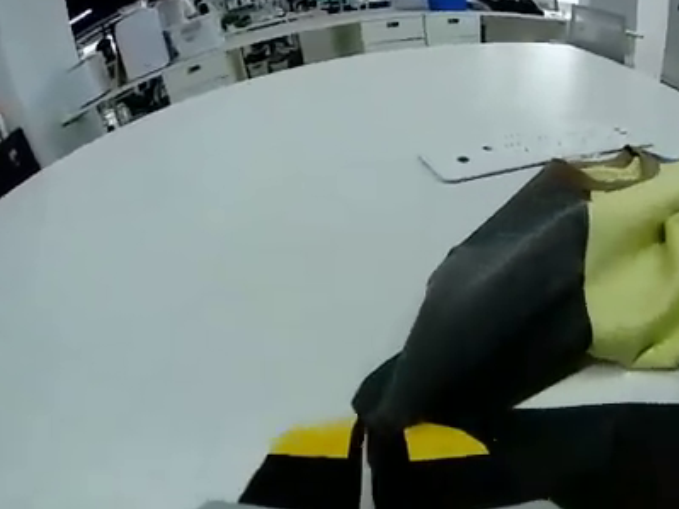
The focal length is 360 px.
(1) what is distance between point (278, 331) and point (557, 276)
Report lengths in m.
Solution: 0.148 meters
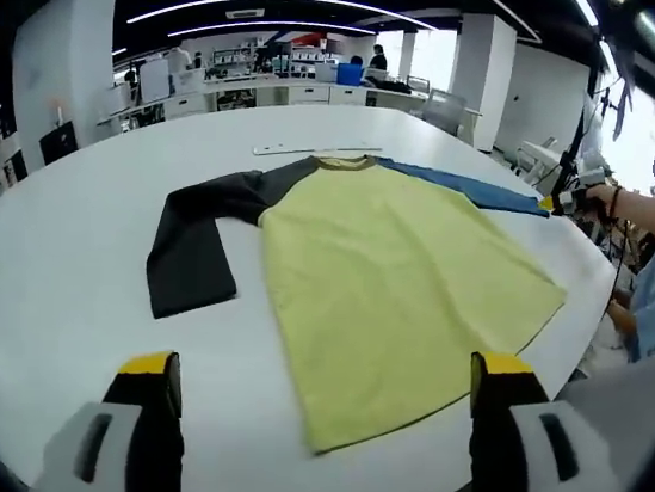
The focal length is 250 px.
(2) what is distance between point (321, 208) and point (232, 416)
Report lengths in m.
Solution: 0.262 meters
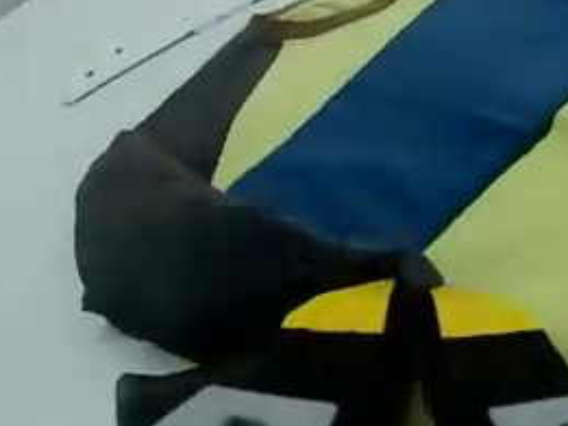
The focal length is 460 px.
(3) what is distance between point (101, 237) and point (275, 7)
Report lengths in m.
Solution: 0.228 meters
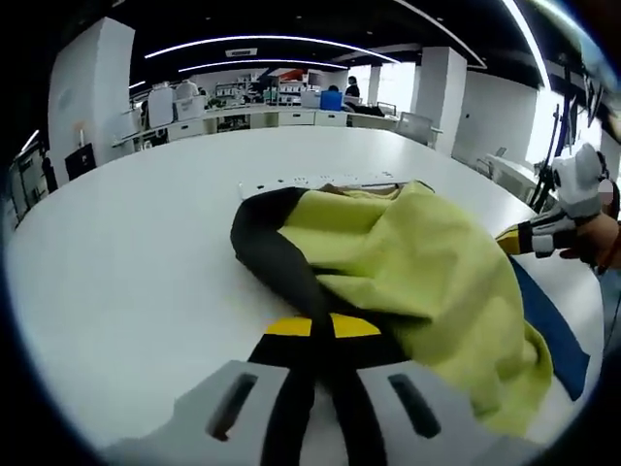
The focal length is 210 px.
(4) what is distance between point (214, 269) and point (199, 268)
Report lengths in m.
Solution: 0.016 meters
